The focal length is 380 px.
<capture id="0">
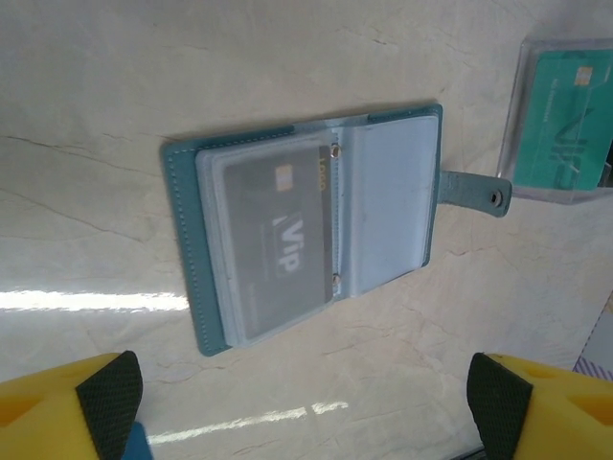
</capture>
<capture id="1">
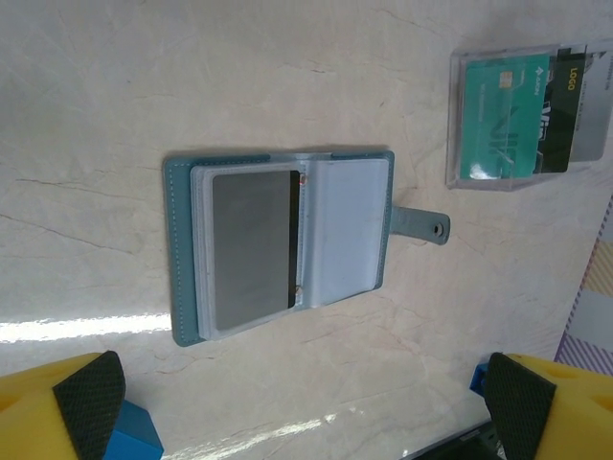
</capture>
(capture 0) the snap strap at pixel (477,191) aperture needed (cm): 1.9
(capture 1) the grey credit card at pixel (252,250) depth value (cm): 20.8
